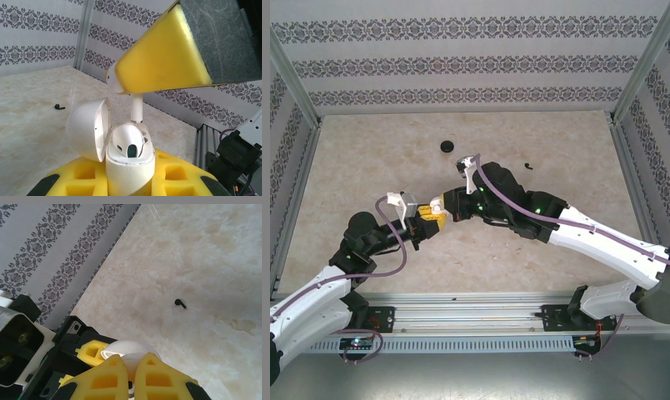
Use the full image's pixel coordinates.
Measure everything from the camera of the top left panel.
The 3D distance between the white earbud seen at <136, 107> and the white charging case seen at <130, 161> comes to 3.2 cm.
The image puts the white earbud seen at <136, 107> at a depth of 8.4 cm.
The distance from the camera to the surface at <201, 34> comes out to 6.4 cm.
Seen from the camera, of the surface at <54, 123> and the surface at <82, 113> the further one is the surface at <54, 123>.
As far as I can tell, the white charging case seen at <130, 161> is 5.8 cm from the camera.
The range from the camera to the dark-lined socket seen at <145, 140> is 7.3 cm.
The camera is separated from the surface at <106, 174> by 6.2 cm.
